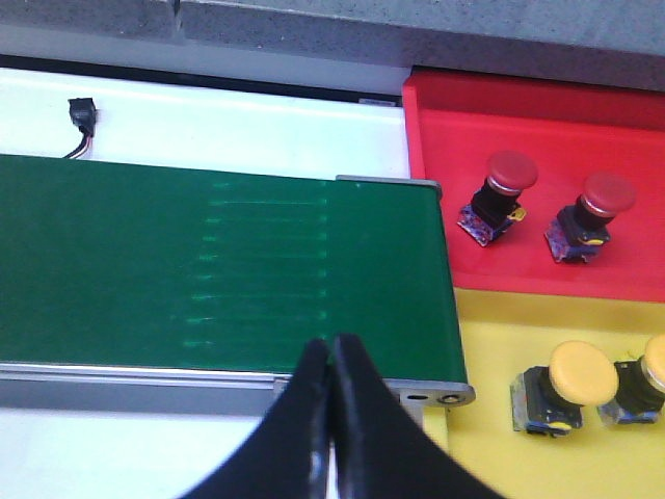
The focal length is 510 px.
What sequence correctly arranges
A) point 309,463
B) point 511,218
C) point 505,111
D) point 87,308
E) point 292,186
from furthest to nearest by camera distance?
point 505,111
point 511,218
point 292,186
point 87,308
point 309,463

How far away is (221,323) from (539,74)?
38.1 centimetres

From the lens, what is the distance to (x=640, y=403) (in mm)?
326

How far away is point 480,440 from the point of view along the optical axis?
33.7 centimetres

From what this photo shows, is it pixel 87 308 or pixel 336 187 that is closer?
pixel 87 308

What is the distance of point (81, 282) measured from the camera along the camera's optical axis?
0.302 metres

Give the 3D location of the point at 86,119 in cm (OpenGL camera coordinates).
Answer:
(-22.0, 10.7, -46.8)

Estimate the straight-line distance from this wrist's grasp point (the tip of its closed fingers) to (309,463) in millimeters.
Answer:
49

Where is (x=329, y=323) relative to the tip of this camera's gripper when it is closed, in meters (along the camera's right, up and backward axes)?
(-0.003, -0.019, -0.187)

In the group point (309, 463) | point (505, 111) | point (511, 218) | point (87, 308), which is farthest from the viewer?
point (505, 111)

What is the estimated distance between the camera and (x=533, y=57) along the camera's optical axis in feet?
1.545

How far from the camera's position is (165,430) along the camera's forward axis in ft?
1.066

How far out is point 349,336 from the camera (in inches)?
4.40

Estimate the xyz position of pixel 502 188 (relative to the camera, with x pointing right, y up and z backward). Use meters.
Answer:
(0.128, 0.036, -0.380)

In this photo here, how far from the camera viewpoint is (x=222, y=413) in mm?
328

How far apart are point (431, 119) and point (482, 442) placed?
316 mm

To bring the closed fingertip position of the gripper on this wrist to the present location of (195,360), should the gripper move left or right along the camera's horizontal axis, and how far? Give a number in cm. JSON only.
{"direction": "left", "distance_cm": 7.6}

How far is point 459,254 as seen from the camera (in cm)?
42.3

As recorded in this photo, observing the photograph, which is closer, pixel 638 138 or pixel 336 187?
pixel 336 187

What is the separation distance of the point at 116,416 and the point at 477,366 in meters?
0.244

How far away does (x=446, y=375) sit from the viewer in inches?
11.44

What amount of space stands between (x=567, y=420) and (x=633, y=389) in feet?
0.167

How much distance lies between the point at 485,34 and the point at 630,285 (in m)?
0.245

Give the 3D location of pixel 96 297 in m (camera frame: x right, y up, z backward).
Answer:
(-0.135, -0.035, -0.297)

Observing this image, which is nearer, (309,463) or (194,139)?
(309,463)

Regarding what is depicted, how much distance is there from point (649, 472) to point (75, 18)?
22.34 inches

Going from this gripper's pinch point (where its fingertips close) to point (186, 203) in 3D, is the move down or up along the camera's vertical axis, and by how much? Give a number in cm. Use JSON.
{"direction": "up", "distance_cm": 5.5}
